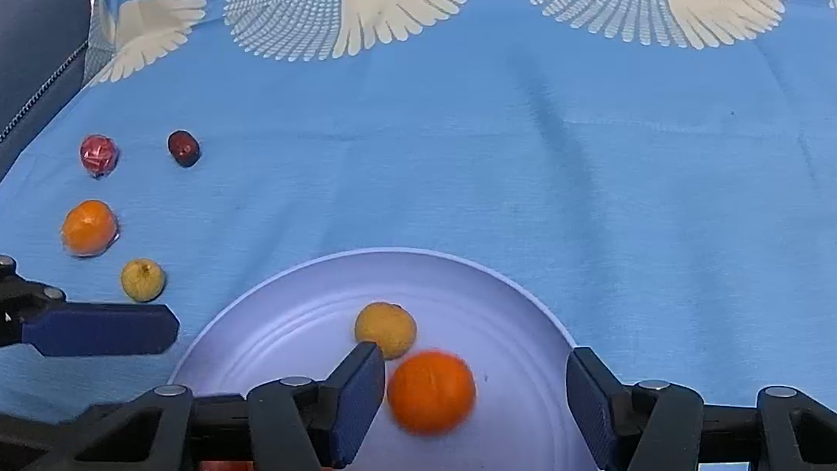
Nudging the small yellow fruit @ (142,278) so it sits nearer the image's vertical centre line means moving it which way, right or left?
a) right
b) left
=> a) right
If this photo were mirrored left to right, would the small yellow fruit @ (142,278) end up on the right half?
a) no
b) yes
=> b) yes
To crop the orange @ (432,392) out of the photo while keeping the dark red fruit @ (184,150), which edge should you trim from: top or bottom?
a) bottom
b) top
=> a) bottom
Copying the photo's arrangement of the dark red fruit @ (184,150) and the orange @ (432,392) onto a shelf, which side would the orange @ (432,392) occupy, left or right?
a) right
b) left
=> a) right
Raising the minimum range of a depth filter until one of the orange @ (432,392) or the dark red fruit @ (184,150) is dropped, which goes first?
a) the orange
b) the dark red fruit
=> a) the orange
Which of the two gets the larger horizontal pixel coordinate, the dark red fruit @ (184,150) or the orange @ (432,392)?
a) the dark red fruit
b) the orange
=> b) the orange
